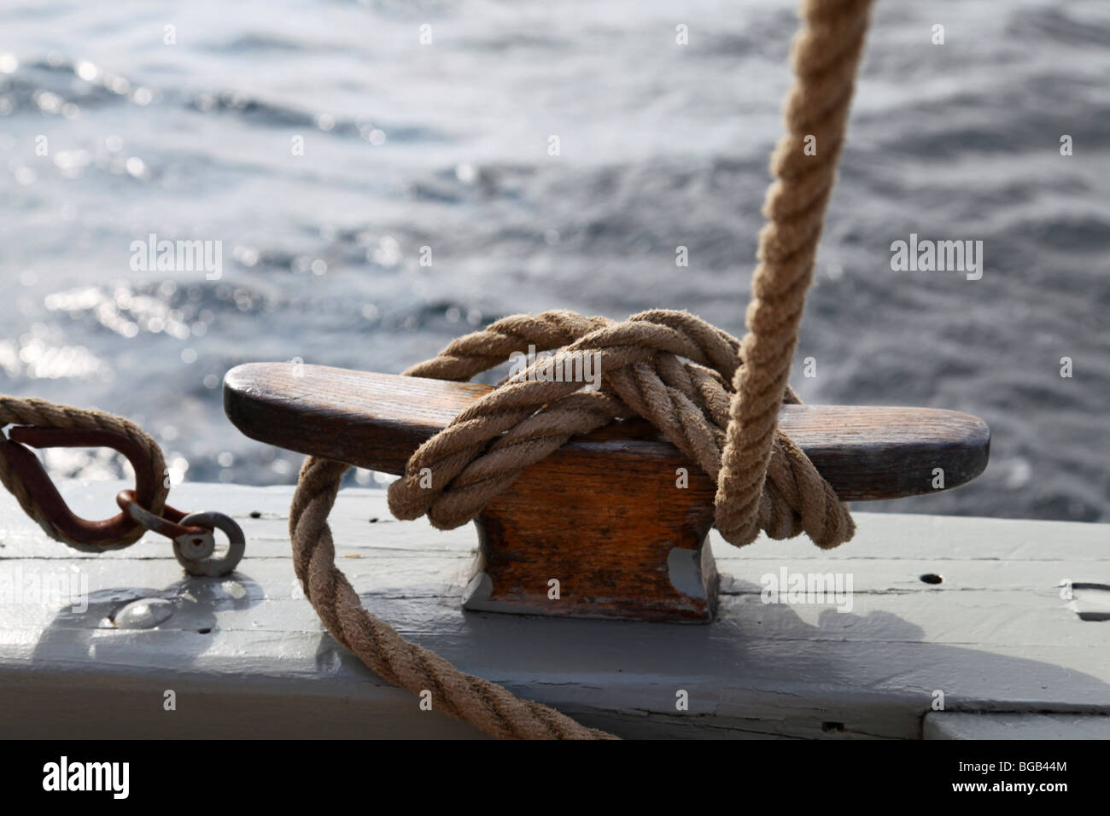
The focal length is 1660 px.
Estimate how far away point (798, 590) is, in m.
0.814
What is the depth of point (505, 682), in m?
0.744
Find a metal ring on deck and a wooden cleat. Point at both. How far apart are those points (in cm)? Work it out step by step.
Metal ring on deck: at (198, 547), depth: about 81.6 cm
Wooden cleat: at (595, 486), depth: about 75.4 cm
Offset in the image plane: about 19.7 cm
Depth offset = 81.6 - 75.4 = 6.2 cm
Straight-line distance = sqrt(offset in the image plane^2 + depth offset^2) = sqrt(19.7^2 + 6.2^2) = 20.7 cm
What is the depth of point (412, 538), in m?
0.869
